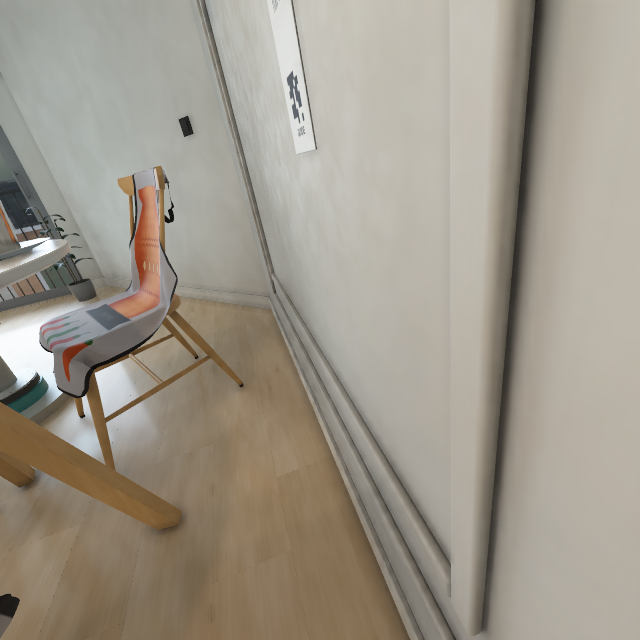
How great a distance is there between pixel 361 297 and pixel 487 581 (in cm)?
26.1

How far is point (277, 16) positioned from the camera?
0.342 meters

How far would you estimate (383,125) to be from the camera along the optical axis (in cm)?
20.9

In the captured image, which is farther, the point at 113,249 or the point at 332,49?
the point at 113,249

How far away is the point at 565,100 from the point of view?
0.103 meters

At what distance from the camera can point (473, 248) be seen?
0.465 ft

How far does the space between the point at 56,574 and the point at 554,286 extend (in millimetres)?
1241

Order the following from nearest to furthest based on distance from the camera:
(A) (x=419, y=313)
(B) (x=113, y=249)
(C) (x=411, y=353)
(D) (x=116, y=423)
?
1. (A) (x=419, y=313)
2. (C) (x=411, y=353)
3. (D) (x=116, y=423)
4. (B) (x=113, y=249)

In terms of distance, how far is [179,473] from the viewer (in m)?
1.061

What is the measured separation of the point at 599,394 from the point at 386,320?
0.187 m

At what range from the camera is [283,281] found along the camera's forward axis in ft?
3.454

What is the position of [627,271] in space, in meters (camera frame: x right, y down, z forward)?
(0.094, -0.015, 0.100)

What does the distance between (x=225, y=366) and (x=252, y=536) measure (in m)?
0.667

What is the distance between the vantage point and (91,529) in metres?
0.938

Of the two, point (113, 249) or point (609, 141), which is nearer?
point (609, 141)

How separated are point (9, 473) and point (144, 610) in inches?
28.27

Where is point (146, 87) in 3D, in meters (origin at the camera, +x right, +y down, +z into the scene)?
(-0.966, -1.295, 1.828)

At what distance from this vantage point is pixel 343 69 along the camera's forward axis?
9.44 inches

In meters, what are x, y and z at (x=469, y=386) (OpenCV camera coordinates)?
(0.080, 0.036, 0.175)

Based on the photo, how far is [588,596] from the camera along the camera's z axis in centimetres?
15.5

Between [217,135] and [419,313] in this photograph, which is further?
[217,135]

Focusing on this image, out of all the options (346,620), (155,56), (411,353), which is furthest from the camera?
(155,56)

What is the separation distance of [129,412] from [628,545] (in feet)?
5.287
